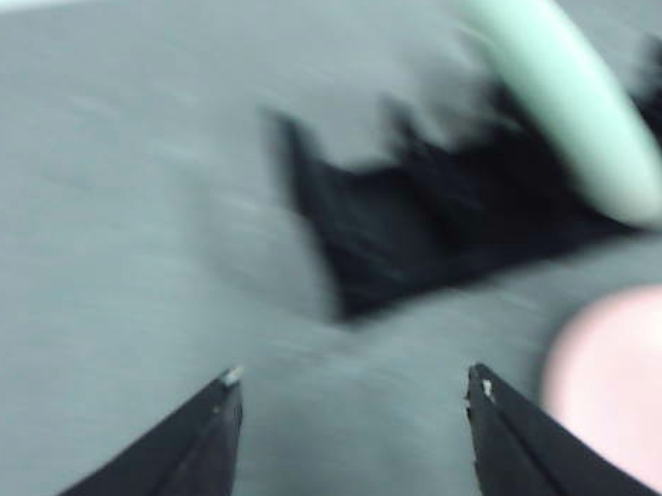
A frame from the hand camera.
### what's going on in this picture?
it's a blurry view past two dark gripper fingers of a grey surface with a black rack-like object, a pale green item and part of a round pink thing.

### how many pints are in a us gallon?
there are 8 pints in a us gallon.

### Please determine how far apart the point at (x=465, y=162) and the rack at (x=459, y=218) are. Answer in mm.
93

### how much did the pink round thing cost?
can't tell from the photo

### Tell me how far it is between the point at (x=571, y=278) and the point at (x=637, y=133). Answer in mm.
128

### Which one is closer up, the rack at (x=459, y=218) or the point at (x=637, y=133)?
point at (x=637, y=133)

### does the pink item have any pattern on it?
no, the part in view looks plain pink.

